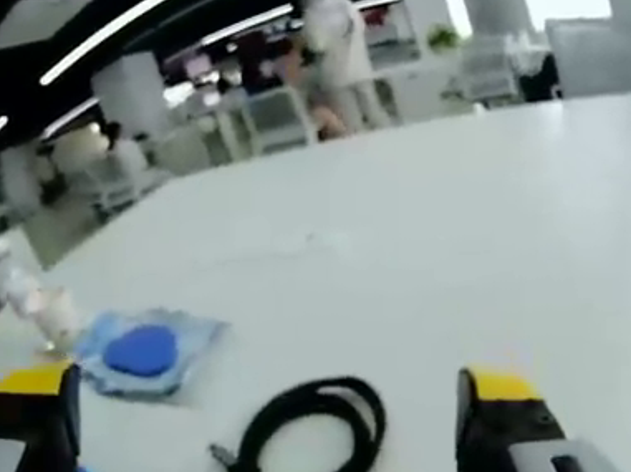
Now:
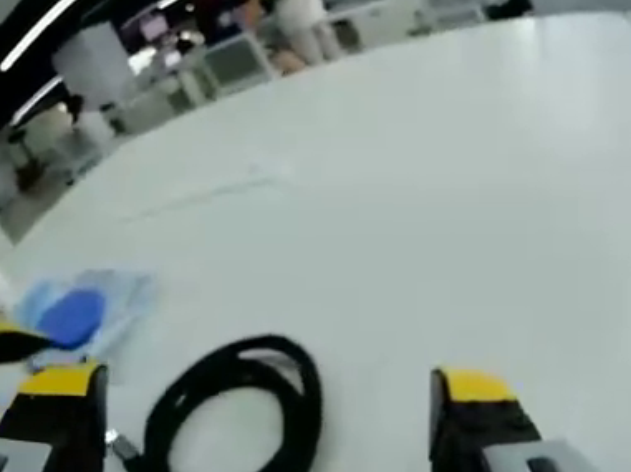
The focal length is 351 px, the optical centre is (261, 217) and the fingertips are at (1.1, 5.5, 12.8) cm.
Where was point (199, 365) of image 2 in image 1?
[283, 396]
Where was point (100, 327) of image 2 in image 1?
[176, 361]
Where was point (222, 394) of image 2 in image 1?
[301, 418]
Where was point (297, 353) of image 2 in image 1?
[368, 392]
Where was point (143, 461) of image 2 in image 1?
[239, 466]
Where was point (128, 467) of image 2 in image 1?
[229, 470]
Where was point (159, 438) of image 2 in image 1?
[251, 449]
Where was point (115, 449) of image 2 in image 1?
[216, 457]
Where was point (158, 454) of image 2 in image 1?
[250, 460]
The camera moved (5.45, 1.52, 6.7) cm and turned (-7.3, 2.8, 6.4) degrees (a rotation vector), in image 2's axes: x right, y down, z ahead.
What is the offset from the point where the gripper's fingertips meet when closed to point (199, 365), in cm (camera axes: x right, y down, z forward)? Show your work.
In image 1: (283, 396)
Lens distortion: too large to triangulate
Depth ~ 18.8 cm
Right of the camera ~ -3.6 cm
Down from the camera ~ 8.6 cm
From the fingertips = (right, down, depth) - fingertips = (-3.6, 8.6, 18.8) - (1.1, 5.5, 12.8) = (-4.7, 3.1, 6.0) cm
Between the fingers? no
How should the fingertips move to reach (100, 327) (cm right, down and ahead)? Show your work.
In image 1: (176, 361)
Lens distortion: too large to triangulate
Depth ~ 26.9 cm
Right of the camera ~ -13.9 cm
Down from the camera ~ 9.5 cm
From the fingertips = (right, down, depth) - fingertips = (-13.9, 9.5, 26.9) - (1.1, 5.5, 12.8) = (-15.0, 4.0, 14.1) cm
Between the fingers? no
